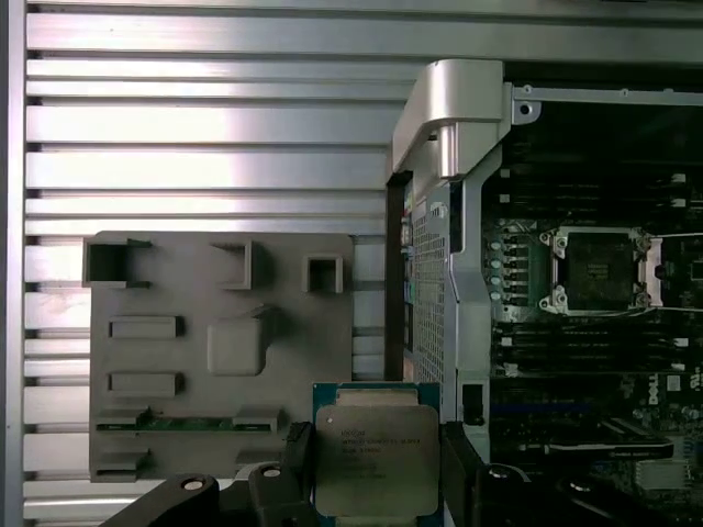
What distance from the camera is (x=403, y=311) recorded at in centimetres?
36.0

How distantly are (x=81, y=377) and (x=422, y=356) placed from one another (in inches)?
11.36

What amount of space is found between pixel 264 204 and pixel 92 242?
13.4cm

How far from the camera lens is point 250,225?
1.229ft

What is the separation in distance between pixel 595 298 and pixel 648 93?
0.640ft

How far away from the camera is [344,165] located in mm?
378

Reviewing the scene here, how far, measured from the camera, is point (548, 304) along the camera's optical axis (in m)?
0.364

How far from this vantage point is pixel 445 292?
231 millimetres

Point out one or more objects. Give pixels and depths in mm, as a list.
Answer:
- fixture block (220, 351): 228 mm
- cpu (378, 451): 149 mm

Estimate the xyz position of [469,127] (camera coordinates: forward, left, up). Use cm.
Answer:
(21.3, -5.9, 6.9)

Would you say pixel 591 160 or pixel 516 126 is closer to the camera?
pixel 516 126

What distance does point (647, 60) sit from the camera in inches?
15.22

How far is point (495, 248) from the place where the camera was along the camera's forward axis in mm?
358

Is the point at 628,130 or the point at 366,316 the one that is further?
the point at 366,316

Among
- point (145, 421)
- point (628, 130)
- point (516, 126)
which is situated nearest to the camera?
point (516, 126)

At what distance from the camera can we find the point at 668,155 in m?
0.344

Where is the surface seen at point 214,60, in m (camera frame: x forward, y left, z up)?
(0.375, 0.117, 0.181)

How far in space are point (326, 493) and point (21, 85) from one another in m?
0.422
